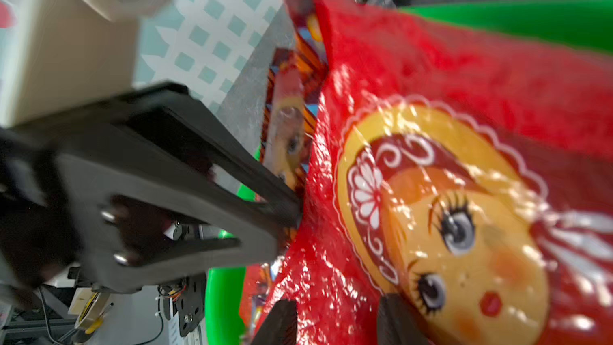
Question: Determine the lateral and vertical displacement of the end effector required to align it with the glossy red candy bag at x=520, y=174 in the gripper frame. (in cm) Round it.
Answer: Slide 4 centimetres right and 6 centimetres up.

Question: the depth at the glossy red candy bag at x=520, y=174 in cm? Round it.
Answer: It's roughly 7 centimetres from the lens.

